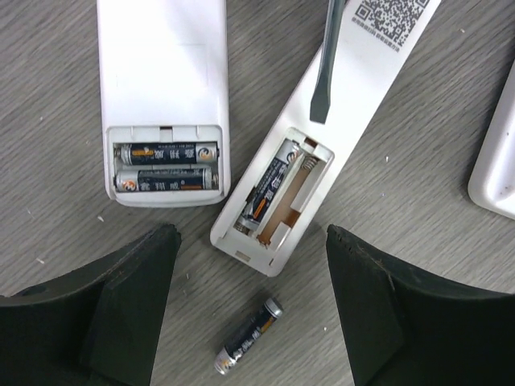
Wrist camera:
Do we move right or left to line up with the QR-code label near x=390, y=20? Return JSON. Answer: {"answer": "right"}
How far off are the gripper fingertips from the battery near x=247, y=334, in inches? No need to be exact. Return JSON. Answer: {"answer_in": 2}
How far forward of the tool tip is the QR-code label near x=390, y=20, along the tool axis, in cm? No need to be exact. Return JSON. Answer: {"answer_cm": 6}
